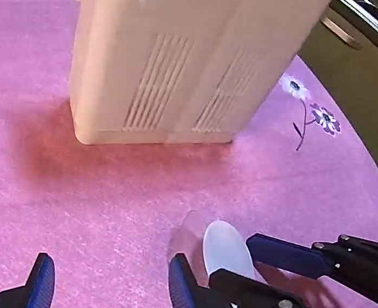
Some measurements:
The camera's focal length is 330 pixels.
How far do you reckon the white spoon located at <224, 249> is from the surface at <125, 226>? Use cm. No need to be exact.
Around 6 cm.
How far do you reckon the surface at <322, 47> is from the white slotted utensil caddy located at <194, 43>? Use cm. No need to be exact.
Around 75 cm.
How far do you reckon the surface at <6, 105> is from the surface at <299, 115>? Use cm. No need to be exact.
Around 30 cm.
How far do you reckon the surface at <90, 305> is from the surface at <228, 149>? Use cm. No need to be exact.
Around 17 cm.
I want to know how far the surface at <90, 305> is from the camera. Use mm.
About 159 mm.
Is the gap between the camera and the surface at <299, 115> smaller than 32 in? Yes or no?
yes
